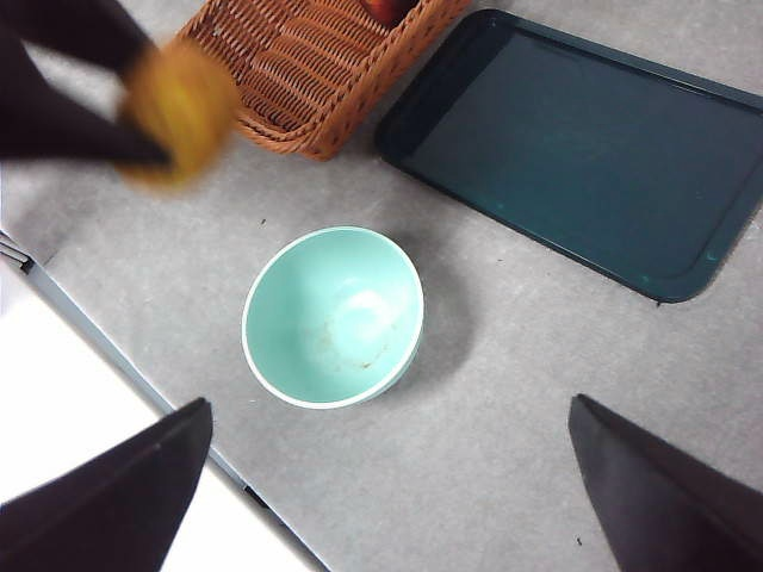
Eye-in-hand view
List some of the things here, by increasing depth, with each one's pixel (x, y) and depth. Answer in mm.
1. dark green tray: [641, 173], 371 mm
2. mint green bowl: [334, 319], 393 mm
3. brown wicker basket: [306, 73], 484 mm

